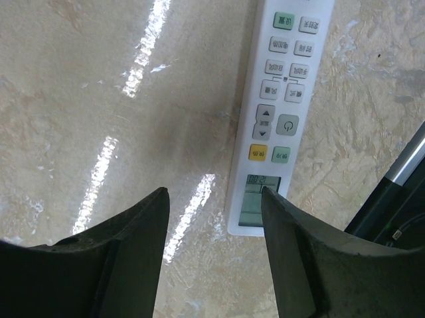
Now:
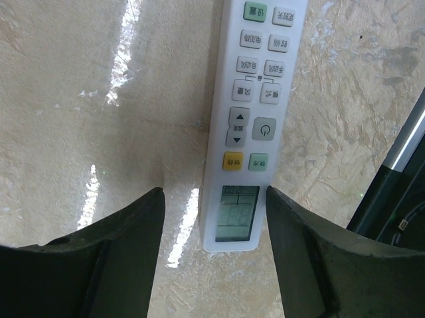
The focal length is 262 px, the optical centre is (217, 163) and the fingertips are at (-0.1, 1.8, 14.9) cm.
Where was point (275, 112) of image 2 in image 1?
[298, 110]
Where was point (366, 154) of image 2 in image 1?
[371, 164]
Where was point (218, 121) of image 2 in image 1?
[246, 116]
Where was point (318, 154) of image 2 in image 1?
[326, 158]
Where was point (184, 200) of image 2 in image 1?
[198, 182]
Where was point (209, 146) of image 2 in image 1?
[237, 137]
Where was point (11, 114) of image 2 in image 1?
[60, 84]
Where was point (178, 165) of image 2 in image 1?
[198, 150]
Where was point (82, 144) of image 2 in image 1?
[116, 119]
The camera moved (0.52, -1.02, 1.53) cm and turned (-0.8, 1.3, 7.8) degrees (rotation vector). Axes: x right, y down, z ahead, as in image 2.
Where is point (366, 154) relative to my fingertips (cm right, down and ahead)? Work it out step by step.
Match in image 1: (371, 164)
Lens distortion: small
Without the rotation = (371, 164) rotated by (0.8, -1.3, -7.8) degrees = (362, 140)
Disparity in y = 140 - 154 = -14 px
Pixels from centre = 140 - 163 = -23 px
Depth = (focal length * move down - pixels from centre * move ahead) / disparity = (262 * (-1.02) - (-23) * 1.53) / (-14) = (-267.24 - (-35.19)) / (-14) = -232.05 / (-14) = 16.6 cm
Right of the camera ≈ 9.6 cm
Down from the camera ≈ -0.5 cm
Offset = (right, down, depth) - fingertips = (9.6, -0.5, 16.6) - (-0.1, 1.8, 14.9) = (9.7, -2.3, 1.7) cm
If I closed now, would that point be between the fingertips? no
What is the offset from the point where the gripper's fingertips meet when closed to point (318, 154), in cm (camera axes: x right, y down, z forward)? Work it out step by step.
Match in image 1: (326, 158)
Lens distortion: small
Without the rotation = (326, 158) rotated by (0.8, -1.3, -7.8) degrees = (317, 140)
Disparity in y = 140 - 154 = -14 px
Pixels from centre = 140 - 163 = -23 px
Depth = (focal length * move down - pixels from centre * move ahead) / disparity = (262 * (-1.02) - (-23) * 1.53) / (-14) = (-267.24 - (-35.19)) / (-14) = -232.05 / (-14) = 16.6 cm
Right of the camera = (x - centre x) * depth / focal length = (318 - 217) * 16.6 / 262 = 6.4 cm
Down from the camera = (y - centre y) * depth / focal length = (154 - 163) * 16.6 / 262 = -0.6 cm
Offset = (right, down, depth) - fingertips = (6.4, -0.6, 16.6) - (-0.1, 1.8, 14.9) = (6.5, -2.4, 1.7) cm
If I closed now, would that point be between the fingertips? no
